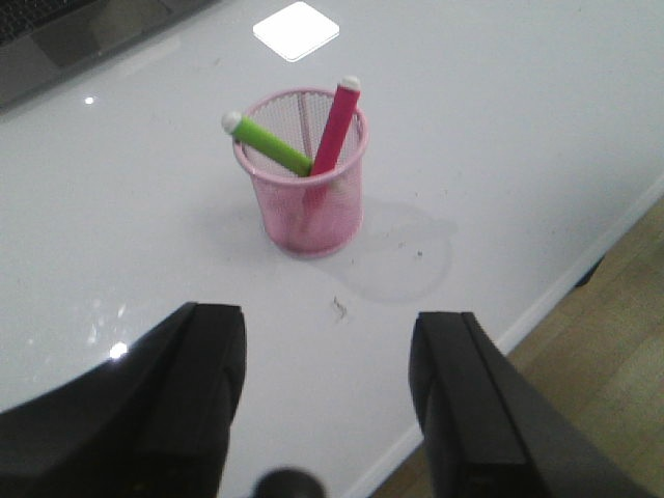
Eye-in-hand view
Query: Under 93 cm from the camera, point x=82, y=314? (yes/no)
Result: yes
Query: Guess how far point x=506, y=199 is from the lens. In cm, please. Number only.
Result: 41.1
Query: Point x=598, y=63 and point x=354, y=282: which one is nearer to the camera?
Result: point x=354, y=282
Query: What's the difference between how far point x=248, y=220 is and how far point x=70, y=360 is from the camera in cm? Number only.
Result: 5.6
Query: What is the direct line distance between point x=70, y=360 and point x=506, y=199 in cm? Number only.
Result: 34.8
